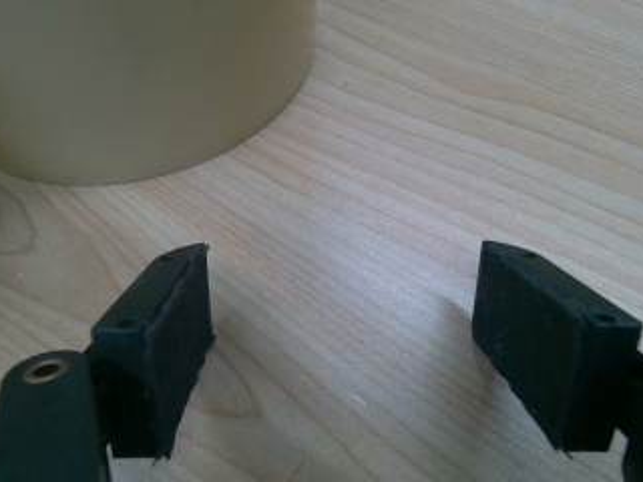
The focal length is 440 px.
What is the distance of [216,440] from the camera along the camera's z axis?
9.3 cm

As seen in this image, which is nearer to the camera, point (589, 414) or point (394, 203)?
point (589, 414)

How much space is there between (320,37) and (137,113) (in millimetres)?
85

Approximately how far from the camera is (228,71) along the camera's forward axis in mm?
112

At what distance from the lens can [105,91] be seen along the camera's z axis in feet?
0.323

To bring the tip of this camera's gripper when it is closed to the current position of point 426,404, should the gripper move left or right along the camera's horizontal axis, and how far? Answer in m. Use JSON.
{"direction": "right", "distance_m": 0.019}

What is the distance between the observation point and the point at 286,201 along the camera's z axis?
0.125 meters

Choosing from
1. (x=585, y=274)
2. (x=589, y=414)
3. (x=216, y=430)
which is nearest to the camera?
(x=589, y=414)

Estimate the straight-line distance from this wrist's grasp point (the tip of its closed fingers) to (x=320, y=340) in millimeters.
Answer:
20

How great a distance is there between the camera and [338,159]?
0.133 m

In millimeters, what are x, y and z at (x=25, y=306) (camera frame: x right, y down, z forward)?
(-74, 16, 106)

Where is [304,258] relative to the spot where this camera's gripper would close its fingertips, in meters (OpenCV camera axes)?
(-0.010, -0.002, 0.003)

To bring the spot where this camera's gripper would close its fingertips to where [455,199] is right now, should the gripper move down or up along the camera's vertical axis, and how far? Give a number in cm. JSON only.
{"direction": "up", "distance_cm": 1.8}

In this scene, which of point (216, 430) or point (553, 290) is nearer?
point (553, 290)

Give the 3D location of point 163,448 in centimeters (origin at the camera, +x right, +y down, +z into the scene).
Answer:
(-2.3, 3.1, 6.4)

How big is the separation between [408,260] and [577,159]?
0.217 ft

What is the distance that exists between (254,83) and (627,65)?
13.5cm

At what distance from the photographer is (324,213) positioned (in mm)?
123

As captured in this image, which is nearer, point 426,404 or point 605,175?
point 426,404

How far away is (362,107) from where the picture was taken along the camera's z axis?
0.475 ft

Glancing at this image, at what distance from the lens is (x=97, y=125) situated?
0.106 metres

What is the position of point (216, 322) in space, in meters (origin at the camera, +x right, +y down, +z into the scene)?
(-0.026, 0.020, 0.106)

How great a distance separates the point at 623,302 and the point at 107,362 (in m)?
0.119

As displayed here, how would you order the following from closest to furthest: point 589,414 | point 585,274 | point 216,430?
point 589,414 < point 216,430 < point 585,274

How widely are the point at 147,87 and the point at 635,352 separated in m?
0.108

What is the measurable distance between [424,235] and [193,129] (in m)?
0.070

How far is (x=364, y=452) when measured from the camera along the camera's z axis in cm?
9.3
